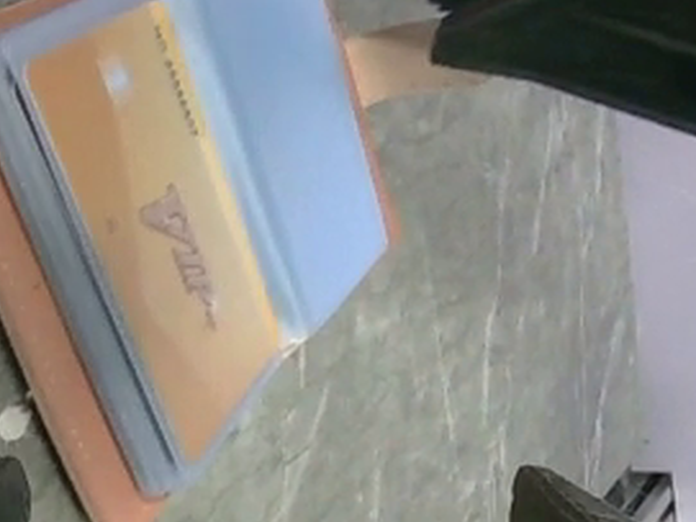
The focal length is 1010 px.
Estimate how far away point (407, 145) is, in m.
0.35
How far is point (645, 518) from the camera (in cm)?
62.8
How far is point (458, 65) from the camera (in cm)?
26.6
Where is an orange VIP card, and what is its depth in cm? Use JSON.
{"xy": [114, 93], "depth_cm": 19.8}
